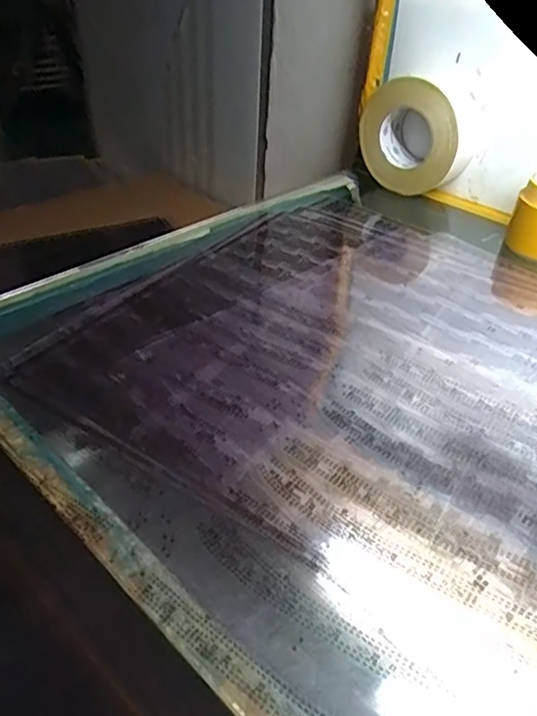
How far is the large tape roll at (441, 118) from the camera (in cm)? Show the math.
Edge pixels: (358, 132), (485, 132)
Actual size ≈ 16.8 cm
Size in the image = 485 - 358 = 127 px
Focal length ≈ 550 px
Distance from the camera = focal length × actual size / size in the image = 550 × 16.8 / 127 = 72.8 cm
